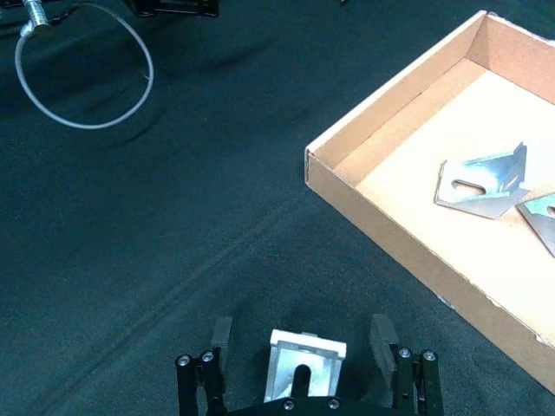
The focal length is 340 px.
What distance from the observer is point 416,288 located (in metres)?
0.21

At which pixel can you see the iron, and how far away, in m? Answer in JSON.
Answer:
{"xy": [303, 359], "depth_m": 0.183}

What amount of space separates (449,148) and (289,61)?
15.8 centimetres

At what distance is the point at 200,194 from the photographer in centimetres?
24.4

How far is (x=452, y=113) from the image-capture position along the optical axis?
27.0 centimetres

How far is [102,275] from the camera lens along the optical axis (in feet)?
0.71

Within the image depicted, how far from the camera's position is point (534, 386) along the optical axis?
0.18 meters

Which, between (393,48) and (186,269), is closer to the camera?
(186,269)

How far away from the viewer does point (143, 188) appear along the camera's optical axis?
24.8cm

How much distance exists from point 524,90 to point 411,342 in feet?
0.77

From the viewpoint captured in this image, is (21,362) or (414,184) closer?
(21,362)

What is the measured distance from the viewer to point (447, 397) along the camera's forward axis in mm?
179

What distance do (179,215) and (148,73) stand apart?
152 mm

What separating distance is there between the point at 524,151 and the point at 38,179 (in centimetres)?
32.9

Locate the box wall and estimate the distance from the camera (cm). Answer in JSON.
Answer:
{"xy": [390, 234], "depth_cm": 19.9}

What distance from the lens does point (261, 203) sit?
23.9 centimetres

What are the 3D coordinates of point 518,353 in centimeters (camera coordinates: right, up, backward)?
(12.6, -7.6, -17.7)

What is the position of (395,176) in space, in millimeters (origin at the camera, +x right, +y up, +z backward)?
(85, 23, -244)

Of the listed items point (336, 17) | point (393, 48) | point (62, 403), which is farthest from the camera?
point (336, 17)
